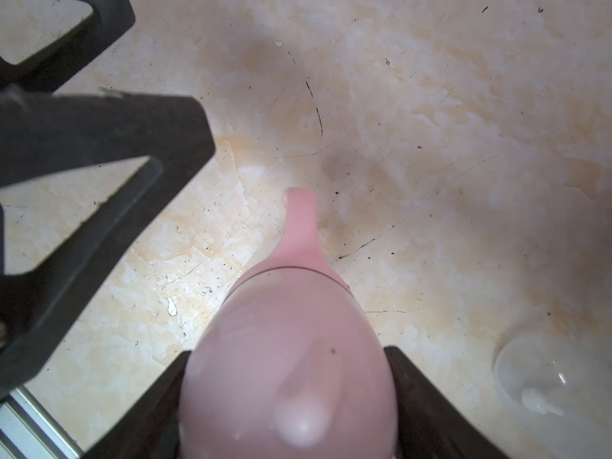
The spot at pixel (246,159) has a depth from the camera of twenty-three centimetres.
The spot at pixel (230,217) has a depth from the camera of twenty-three centimetres.
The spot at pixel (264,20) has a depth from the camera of twenty-three centimetres.
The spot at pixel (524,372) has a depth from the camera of twenty-five centimetres.
